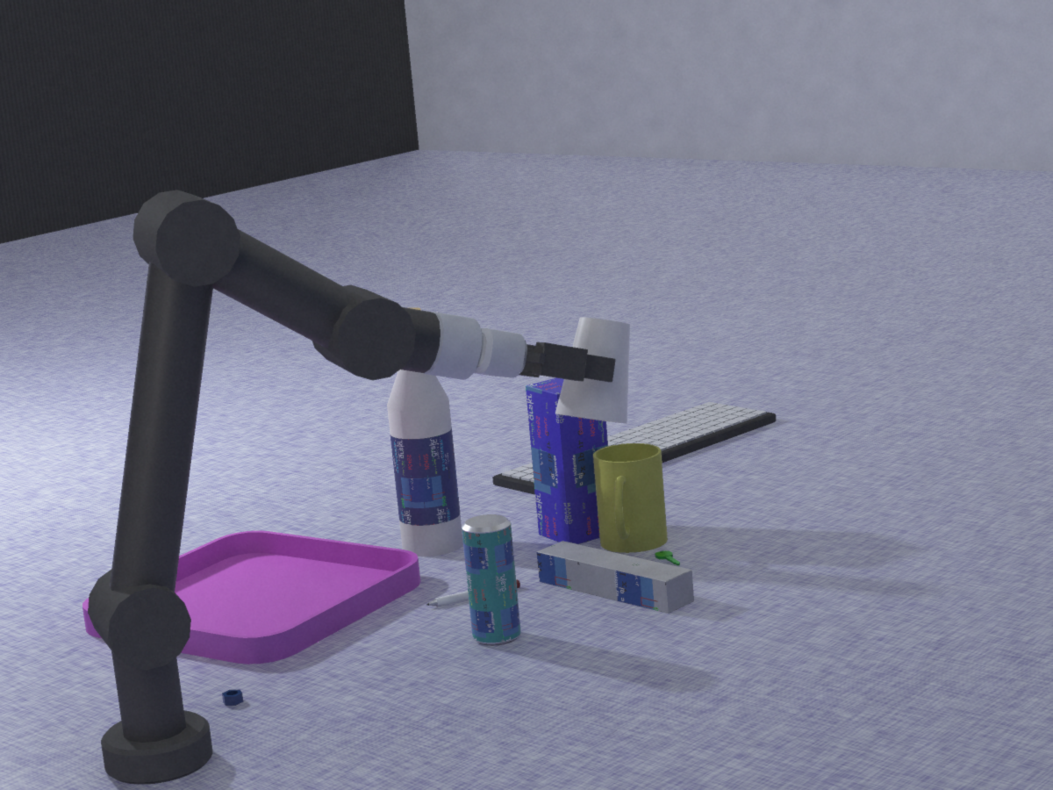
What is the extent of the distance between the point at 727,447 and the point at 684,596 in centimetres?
62.7

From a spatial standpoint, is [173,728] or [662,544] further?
[662,544]

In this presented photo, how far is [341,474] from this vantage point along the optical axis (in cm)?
296.4

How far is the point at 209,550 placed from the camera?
2.602 meters

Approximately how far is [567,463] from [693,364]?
905 mm

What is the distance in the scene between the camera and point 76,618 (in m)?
2.468

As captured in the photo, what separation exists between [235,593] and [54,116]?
312.3cm

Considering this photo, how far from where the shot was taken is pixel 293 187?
227.66 inches

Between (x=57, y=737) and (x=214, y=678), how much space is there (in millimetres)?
190

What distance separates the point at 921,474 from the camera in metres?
2.726

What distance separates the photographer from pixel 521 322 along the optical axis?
12.580 ft

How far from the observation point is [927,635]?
218.4cm

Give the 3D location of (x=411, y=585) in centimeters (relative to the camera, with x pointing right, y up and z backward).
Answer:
(-13.4, -22.3, -245.9)

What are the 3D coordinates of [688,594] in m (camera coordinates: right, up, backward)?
(0.180, -0.221, -2.332)

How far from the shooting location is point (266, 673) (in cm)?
224.2

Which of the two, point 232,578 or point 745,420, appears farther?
point 745,420

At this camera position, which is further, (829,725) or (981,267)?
(981,267)
